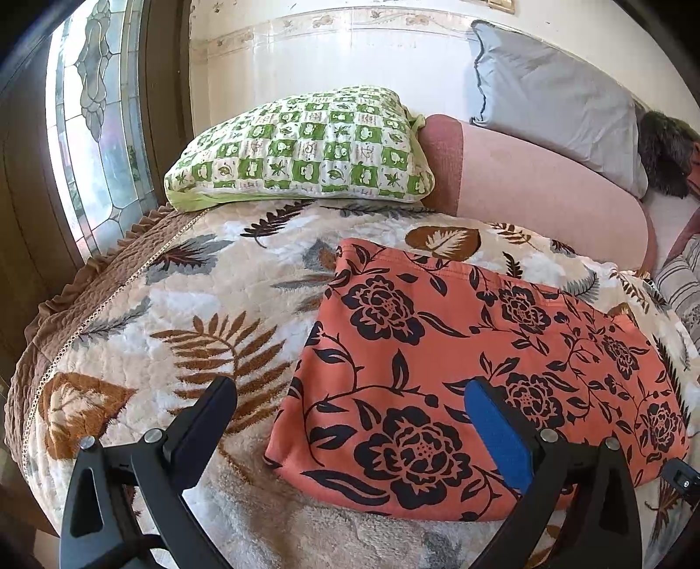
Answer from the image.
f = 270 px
true distance the surface at (440, 221) to the surface at (464, 177) - 135 mm
nearer item, the surface at (329, 348) vs the surface at (464, 177) - The surface at (329, 348)
camera-to-surface at (283, 187) distance - 414 mm
the surface at (272, 219) depth value - 425 mm
the surface at (440, 221) distance from viewpoint - 465 mm
estimated 3D distance, the surface at (329, 348) to the surface at (283, 187) - 328 mm
